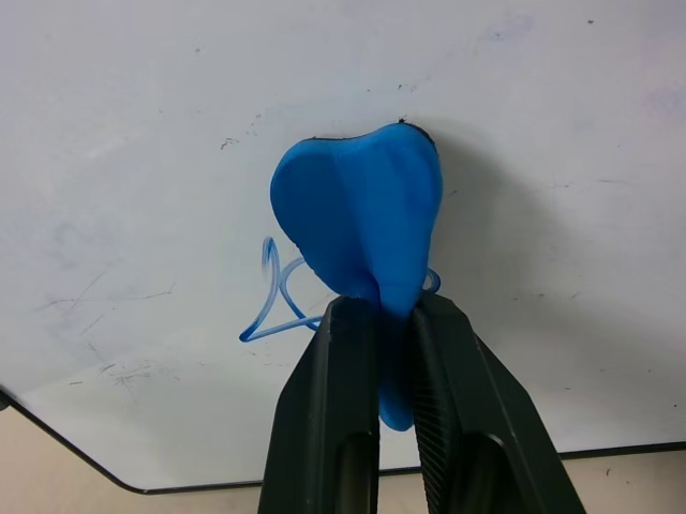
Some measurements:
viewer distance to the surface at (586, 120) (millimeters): 82
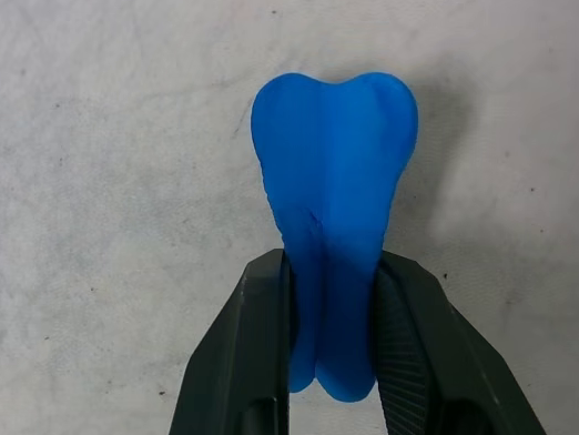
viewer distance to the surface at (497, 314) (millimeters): 107
